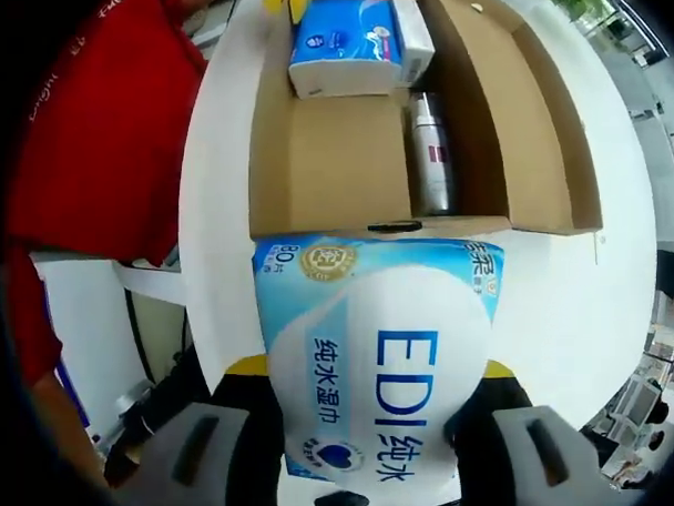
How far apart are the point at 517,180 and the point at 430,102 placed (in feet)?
0.37

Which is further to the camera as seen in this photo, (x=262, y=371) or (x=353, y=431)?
(x=262, y=371)

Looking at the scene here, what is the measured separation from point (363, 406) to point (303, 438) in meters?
0.03

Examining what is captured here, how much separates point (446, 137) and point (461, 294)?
0.543 feet

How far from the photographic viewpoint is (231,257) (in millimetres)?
205

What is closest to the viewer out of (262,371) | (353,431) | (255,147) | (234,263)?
(353,431)

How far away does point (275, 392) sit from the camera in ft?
0.23

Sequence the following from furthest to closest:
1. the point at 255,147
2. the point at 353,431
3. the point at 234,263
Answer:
1. the point at 234,263
2. the point at 255,147
3. the point at 353,431

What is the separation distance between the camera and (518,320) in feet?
0.65

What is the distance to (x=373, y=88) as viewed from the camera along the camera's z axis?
18.5 centimetres

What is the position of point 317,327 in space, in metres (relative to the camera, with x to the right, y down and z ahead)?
(-0.006, 0.023, 0.068)

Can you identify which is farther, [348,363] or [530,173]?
[530,173]

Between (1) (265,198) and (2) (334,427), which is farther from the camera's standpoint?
(1) (265,198)

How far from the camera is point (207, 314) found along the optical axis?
0.678 ft

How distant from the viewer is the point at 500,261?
0.231ft

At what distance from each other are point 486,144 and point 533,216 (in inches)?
2.40

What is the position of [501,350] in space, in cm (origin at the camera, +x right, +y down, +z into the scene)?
(18.3, 11.2, 19.9)

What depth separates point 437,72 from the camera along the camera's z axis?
0.16 meters

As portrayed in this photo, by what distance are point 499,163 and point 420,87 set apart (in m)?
0.14

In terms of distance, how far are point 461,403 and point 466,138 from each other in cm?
17.6

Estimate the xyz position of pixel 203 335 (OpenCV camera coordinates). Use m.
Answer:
(-0.143, 0.086, 0.207)

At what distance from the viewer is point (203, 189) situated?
0.676 ft

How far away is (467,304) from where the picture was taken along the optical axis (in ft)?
0.20
